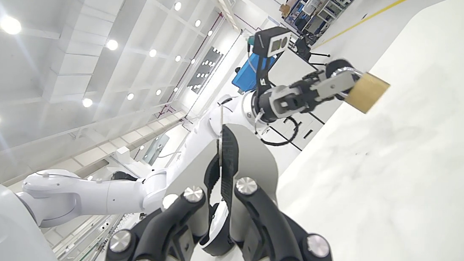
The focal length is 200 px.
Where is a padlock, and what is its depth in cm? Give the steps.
Location: (369, 93)
Opposite edges: (354, 107), (378, 78)
Span in the image = sqrt((378 - 354)^2 + (107 - 78)^2) = 38 px
Real span: about 4.5 cm
Distance from the camera = focal length * real span / span in the image = 200 * 4.5 / 38 = 23.7 cm
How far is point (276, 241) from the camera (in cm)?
6.8
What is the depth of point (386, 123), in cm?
31.7
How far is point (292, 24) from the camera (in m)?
4.927
